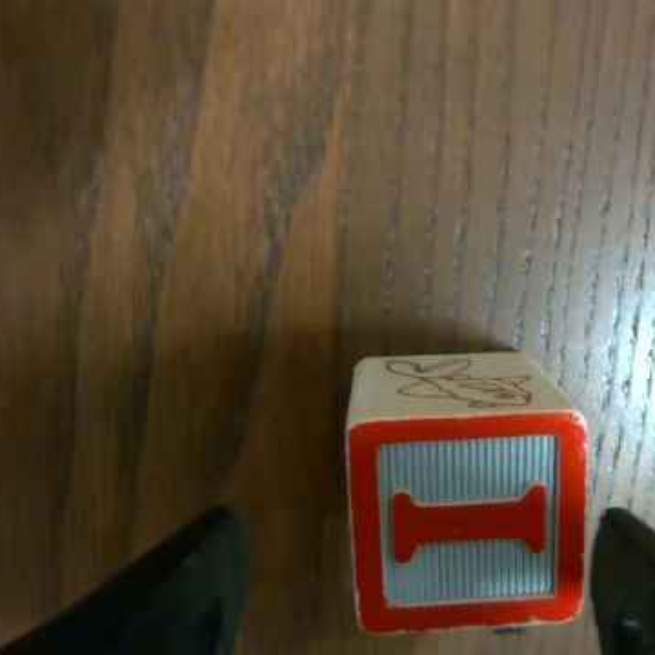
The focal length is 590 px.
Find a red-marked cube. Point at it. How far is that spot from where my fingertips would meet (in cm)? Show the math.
Where the fingertips would meet: at (408, 538), depth ~ 9.5 cm
Red-marked cube: at (468, 430), depth ~ 7.5 cm
Ahead = object depth - fingertip depth = 7.5 - 9.5 = -2.0 cm
Right of the fingertips ~ 0.8 cm
Down from the fingertips ~ -2.1 cm
Distance = sqrt(ahead**2 + right**2 + down**2) = sqrt((-2.0)**2 + 0.8**2 + (-2.1)**2) = 3.0 cm
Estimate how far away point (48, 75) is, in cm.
8.9
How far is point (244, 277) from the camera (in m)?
0.096
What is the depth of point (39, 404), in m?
0.099
